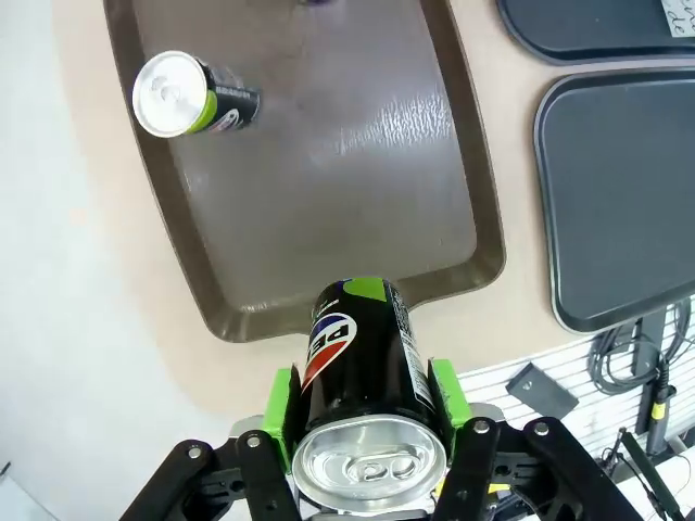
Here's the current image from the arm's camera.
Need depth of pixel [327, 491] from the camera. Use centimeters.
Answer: The camera is 10.6 centimeters from pixel [327, 491].
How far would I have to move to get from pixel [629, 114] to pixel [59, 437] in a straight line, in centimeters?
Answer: That's roughly 93.1 centimeters.
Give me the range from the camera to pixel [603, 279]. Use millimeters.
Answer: Around 354 millimeters.
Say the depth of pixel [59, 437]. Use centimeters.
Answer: Estimated at 51.5 centimeters.
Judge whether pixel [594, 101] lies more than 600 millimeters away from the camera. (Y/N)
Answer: N
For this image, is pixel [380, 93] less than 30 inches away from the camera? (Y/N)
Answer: Y
